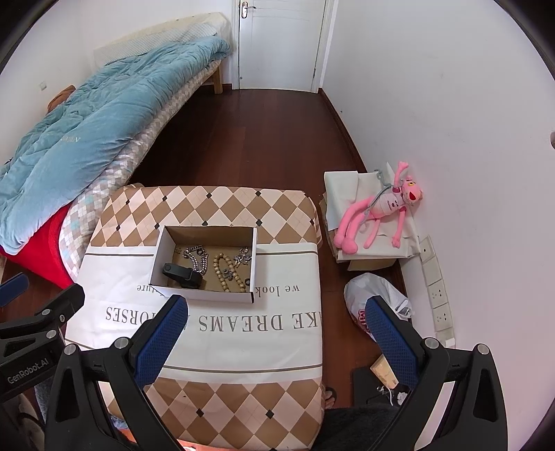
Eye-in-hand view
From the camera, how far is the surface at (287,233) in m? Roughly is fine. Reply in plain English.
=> The scene depth at the surface at (287,233) is 0.46 m.
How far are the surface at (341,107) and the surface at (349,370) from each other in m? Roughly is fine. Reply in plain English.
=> The surface at (349,370) lies at a distance from the surface at (341,107) of about 1.78 m.
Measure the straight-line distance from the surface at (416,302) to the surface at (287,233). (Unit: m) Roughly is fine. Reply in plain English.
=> Taking depth into account, the surface at (416,302) and the surface at (287,233) are 0.65 m apart.
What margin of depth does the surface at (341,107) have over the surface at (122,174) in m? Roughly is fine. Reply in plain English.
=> The offset in depth of the surface at (341,107) relative to the surface at (122,174) is 0.89 m.
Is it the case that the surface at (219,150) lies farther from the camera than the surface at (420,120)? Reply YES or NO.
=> YES
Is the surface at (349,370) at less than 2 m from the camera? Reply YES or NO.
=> YES
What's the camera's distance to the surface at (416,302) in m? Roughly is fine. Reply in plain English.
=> By my estimate, the surface at (416,302) is 0.69 m from the camera.
